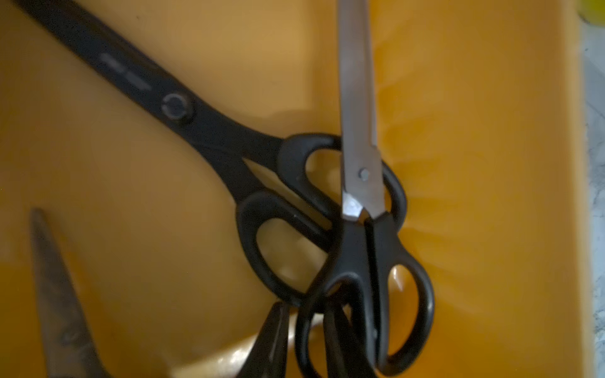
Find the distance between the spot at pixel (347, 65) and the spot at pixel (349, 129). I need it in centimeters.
2.2 centimeters.
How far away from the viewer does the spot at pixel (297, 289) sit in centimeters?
10.0 centimeters.
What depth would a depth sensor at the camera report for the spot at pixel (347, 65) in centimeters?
7.6 centimeters.
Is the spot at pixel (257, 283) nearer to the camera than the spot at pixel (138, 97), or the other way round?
The spot at pixel (138, 97).
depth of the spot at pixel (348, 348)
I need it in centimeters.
6.6 centimeters.
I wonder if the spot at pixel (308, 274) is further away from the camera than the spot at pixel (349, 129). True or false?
True.
